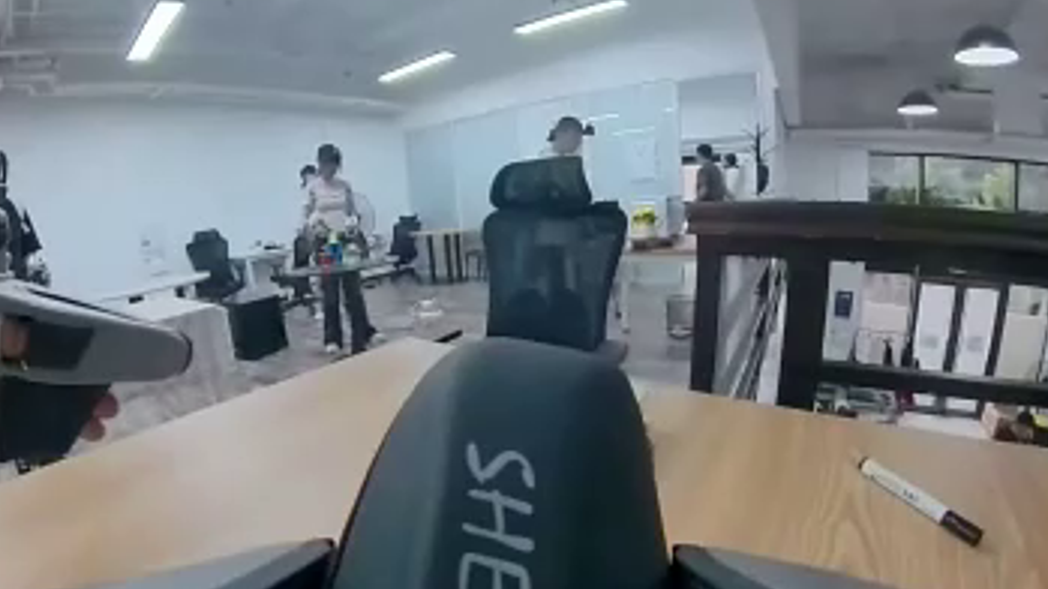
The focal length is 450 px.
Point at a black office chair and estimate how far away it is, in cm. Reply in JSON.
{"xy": [554, 271], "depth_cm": 146.3}
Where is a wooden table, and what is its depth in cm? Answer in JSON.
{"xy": [223, 473], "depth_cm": 47.2}
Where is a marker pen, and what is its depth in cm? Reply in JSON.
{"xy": [914, 503], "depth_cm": 31.5}
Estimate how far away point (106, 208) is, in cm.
370.2
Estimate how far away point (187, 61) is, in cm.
399.1
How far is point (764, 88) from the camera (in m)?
3.89
